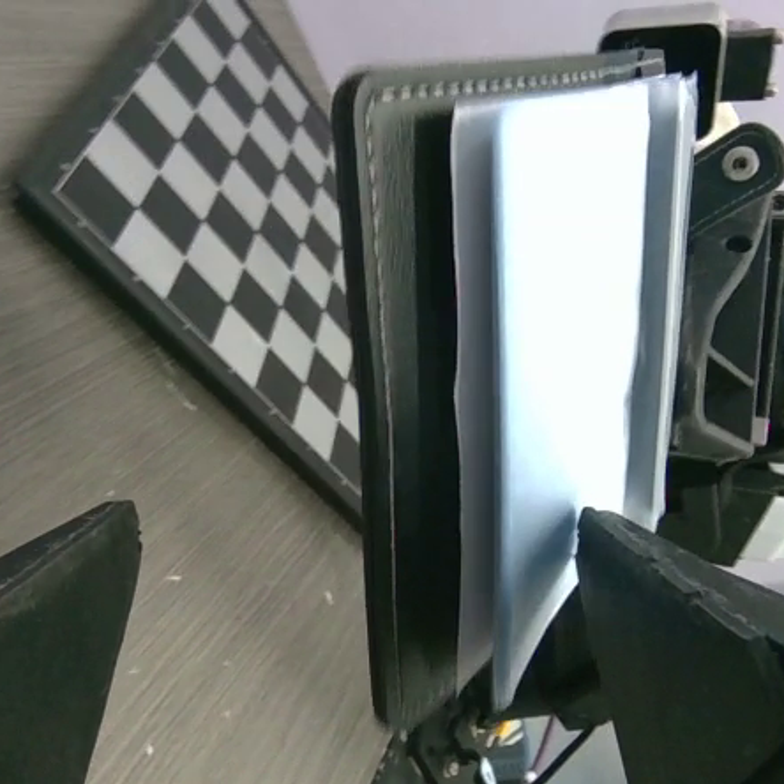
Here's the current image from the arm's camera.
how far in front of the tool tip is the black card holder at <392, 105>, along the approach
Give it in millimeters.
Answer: 6
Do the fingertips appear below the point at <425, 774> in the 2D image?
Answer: no
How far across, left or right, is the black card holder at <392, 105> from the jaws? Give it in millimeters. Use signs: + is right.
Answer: 6
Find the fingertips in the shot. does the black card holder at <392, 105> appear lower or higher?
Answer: higher
